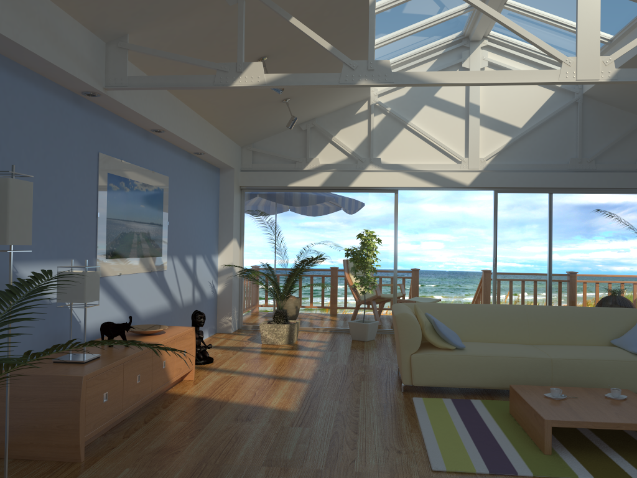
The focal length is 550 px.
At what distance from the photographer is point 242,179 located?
303 inches

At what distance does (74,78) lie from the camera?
3477 millimetres

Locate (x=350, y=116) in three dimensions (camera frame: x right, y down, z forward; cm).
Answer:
(44, -170, 765)

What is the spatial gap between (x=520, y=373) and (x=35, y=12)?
4081mm

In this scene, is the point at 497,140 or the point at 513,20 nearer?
the point at 513,20

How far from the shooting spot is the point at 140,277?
4915mm

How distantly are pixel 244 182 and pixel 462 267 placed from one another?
25.9 feet

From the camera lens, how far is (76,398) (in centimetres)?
292

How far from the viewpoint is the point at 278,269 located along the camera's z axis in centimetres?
774

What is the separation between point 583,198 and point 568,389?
13.9ft

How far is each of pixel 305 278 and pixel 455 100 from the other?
10.4 feet

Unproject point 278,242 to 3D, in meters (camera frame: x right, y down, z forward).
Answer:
(-0.56, 0.05, 7.75)

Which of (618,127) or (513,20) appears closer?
(513,20)

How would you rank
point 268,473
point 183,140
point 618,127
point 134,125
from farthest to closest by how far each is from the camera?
point 618,127 > point 183,140 > point 134,125 > point 268,473

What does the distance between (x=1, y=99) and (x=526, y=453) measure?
11.6 feet

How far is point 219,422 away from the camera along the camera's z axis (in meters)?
3.64

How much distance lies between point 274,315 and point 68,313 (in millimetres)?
3200

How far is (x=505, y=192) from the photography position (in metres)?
7.39

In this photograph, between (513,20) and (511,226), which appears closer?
(513,20)

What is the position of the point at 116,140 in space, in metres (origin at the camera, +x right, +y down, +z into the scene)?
(-1.62, -0.79, 4.42)

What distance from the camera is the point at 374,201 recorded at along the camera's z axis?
7627 millimetres

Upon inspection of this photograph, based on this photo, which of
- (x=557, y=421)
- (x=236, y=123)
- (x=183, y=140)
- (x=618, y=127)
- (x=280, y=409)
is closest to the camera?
(x=557, y=421)

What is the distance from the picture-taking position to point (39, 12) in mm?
3057
